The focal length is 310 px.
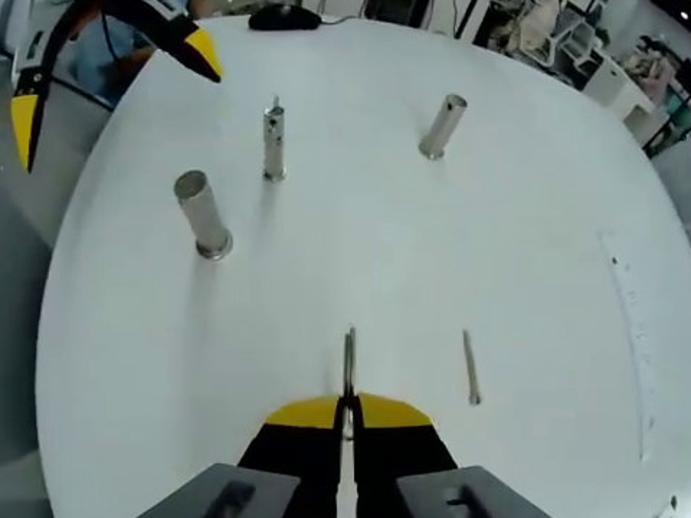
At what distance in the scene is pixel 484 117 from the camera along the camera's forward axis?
32.9 centimetres

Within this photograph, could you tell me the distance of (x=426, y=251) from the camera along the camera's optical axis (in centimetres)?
22.4

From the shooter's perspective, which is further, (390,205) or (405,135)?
(405,135)

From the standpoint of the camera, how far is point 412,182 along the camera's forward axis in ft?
0.824

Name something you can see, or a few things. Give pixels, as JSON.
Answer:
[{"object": "held cotter pin", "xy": [349, 360]}]

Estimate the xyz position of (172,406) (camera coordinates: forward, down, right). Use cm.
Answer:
(14.7, 8.9, -10.4)

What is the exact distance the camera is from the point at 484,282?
22.1cm

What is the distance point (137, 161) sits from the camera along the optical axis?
0.216 meters

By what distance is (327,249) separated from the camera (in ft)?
0.689

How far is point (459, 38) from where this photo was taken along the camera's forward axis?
1.432m

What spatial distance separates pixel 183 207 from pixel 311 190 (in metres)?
0.108

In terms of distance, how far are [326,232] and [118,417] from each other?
7.67 inches

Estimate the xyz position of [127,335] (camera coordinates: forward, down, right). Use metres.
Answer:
(0.158, 0.050, -0.143)

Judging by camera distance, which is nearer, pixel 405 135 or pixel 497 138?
pixel 405 135

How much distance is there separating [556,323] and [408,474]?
0.233 m

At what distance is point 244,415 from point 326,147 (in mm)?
217

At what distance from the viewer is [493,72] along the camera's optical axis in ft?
1.355

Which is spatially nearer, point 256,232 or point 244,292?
point 244,292
